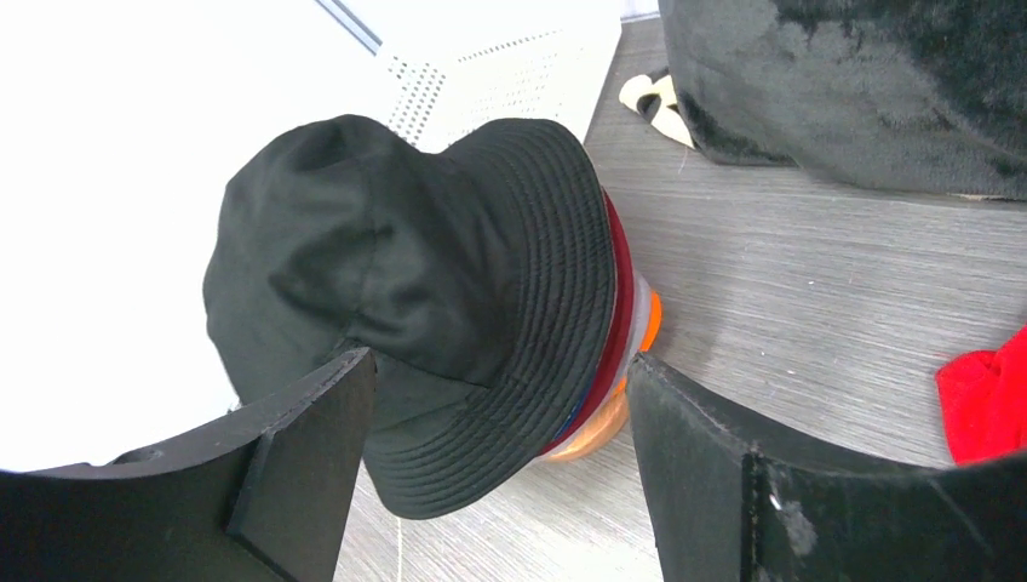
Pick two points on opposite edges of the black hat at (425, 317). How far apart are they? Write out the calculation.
Physical size ≈ 21.1 cm
Edge pixels: (208, 313), (610, 322)
Apparent size = √((610 - 208)² + (322 - 313)²) = 402 px
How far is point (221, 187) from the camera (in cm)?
78.0
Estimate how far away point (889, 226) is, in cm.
33.9
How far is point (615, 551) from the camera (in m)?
0.362
